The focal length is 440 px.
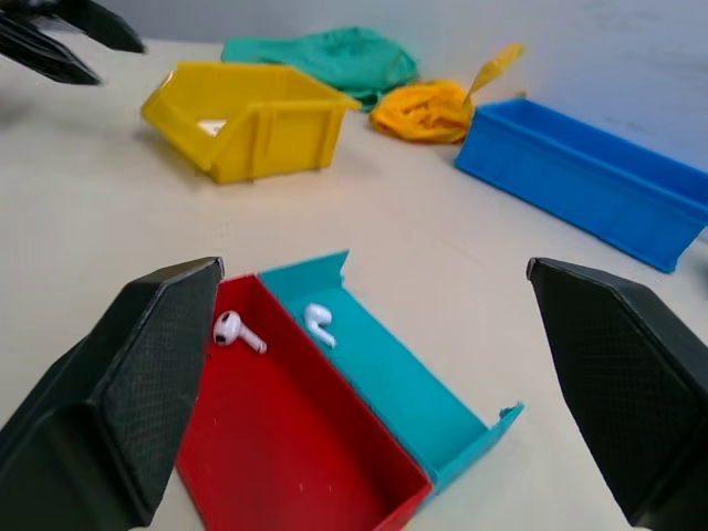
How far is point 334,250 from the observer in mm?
376

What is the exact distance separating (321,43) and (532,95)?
0.396 meters

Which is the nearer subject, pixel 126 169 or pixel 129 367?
pixel 129 367

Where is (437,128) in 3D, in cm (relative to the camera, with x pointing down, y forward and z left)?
(-23.0, 75.8, -15.4)

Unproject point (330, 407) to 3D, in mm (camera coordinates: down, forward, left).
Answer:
(78, 229, 10)

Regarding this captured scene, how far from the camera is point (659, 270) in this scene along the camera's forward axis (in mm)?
521

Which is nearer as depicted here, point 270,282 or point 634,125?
point 270,282

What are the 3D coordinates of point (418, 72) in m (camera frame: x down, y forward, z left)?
(-0.381, 0.879, -0.141)

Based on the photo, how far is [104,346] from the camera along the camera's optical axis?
6.1 cm

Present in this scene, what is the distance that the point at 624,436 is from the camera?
2.64 inches

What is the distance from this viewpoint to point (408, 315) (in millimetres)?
332

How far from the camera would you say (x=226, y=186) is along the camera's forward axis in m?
0.417

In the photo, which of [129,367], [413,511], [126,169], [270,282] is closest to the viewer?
[129,367]

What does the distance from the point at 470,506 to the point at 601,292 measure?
18.2 cm

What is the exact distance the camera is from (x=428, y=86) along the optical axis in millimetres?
785

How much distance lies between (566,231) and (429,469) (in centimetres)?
44.9

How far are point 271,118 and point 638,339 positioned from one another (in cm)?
37.8

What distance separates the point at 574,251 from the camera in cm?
50.1

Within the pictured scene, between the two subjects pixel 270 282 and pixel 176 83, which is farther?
pixel 176 83

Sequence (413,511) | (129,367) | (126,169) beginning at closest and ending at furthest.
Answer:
1. (129,367)
2. (413,511)
3. (126,169)

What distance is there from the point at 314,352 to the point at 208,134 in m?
0.253

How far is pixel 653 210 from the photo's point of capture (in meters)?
0.502

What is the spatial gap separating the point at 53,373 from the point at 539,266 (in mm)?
94
